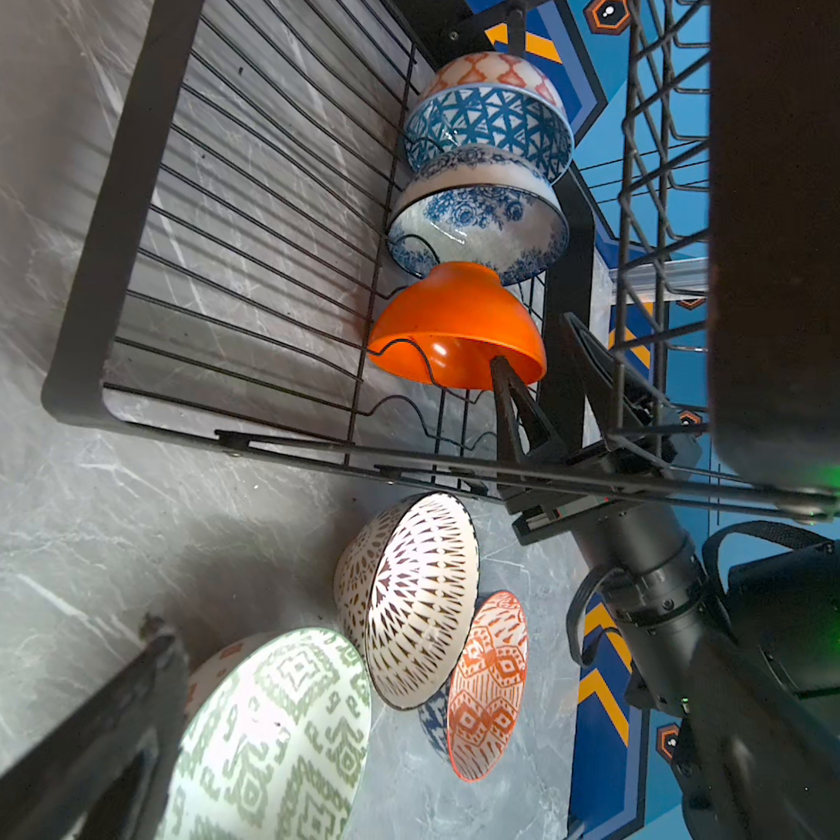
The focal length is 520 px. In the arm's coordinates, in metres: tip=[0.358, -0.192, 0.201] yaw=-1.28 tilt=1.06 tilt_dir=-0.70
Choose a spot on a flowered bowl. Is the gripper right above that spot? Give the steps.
Flowered bowl: at (482, 224)
Where the gripper would land: (25, 526)
Error right in the picture ≈ 0.251 m
Error up in the picture ≈ 0.161 m
Picture right, in the arm's axes = (cos(yaw), sin(yaw)) = (cos(-1.28), sin(-1.28)) = (0.287, -0.958)
Picture up, in the arm's axes = (-sin(yaw), cos(yaw)) = (0.958, 0.287)
Move = error right × picture right + error up × picture up = 0.251 × (0.287, -0.958) + 0.161 × (0.958, 0.287) = (0.226, -0.194) m
New position = tip + move = (0.358, -0.192) + (0.226, -0.194) = (0.584, -0.386) m
Distance to move = √(0.226² + (-0.194)²) = 0.298 m
Lined up (within 0.02 m)? 0.298 ≥ 0.02, so no
